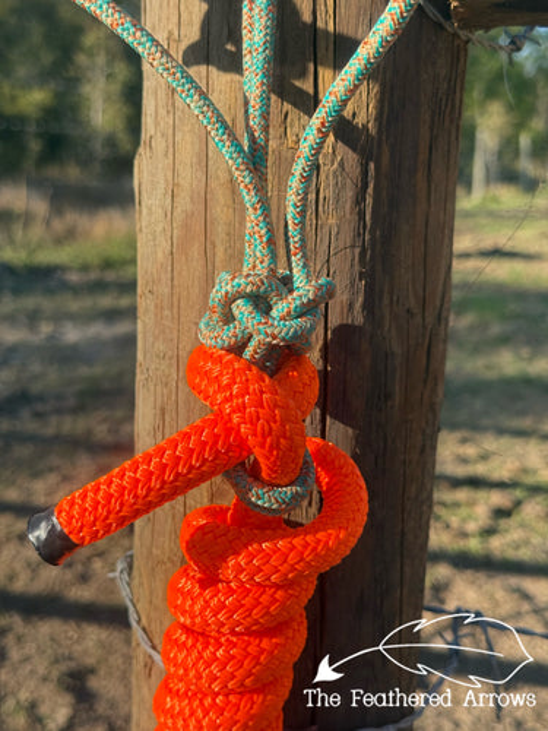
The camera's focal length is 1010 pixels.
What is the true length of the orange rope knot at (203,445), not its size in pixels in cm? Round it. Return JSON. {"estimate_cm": 9}
